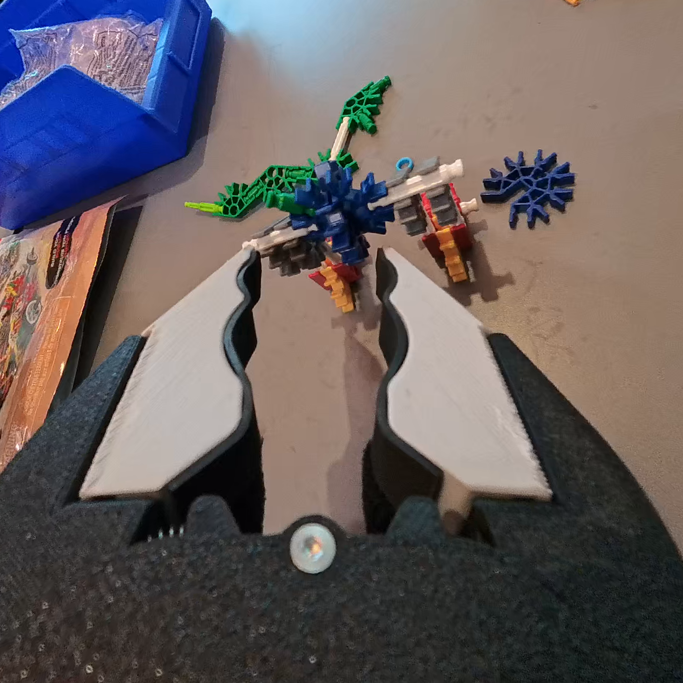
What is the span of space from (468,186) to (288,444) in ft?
0.516

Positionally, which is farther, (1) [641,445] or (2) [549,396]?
(1) [641,445]

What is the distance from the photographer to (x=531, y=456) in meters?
0.071

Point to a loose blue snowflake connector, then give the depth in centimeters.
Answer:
[530, 187], 17.7 centimeters

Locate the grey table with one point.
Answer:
(540, 357)

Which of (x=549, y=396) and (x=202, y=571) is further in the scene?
(x=549, y=396)

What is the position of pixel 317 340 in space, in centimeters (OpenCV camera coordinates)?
(-1.4, -0.3, 21.3)

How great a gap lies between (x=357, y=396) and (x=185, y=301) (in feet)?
0.365

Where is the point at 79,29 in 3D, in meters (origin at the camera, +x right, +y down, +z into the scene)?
(-0.247, -0.294, 0.328)

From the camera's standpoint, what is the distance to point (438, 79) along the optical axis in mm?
221

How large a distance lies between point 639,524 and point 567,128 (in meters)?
0.185

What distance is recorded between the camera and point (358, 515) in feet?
0.596

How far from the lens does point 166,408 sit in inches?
2.96

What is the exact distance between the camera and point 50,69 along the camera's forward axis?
33.7 centimetres

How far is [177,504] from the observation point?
0.065m

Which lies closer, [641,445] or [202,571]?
[202,571]

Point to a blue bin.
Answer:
(66, 74)

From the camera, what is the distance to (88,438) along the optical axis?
70mm

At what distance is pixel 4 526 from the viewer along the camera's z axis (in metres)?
0.059

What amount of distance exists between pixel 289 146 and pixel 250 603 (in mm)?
270
